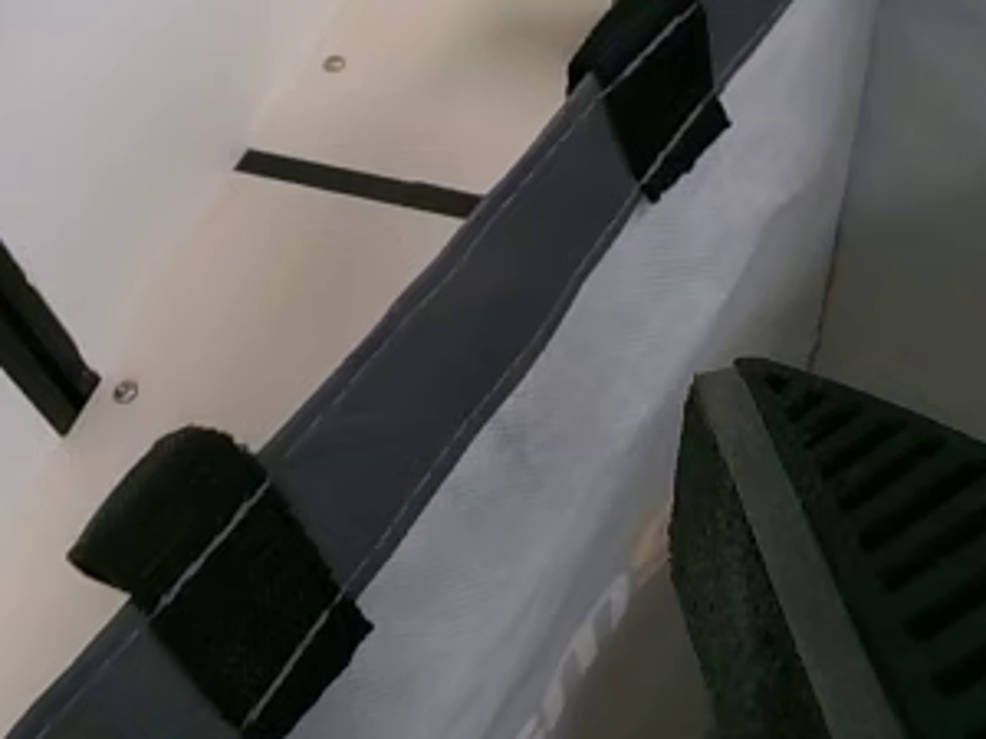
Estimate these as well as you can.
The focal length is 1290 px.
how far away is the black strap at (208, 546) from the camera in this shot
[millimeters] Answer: 179 mm
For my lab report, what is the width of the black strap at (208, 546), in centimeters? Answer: 2.5 cm
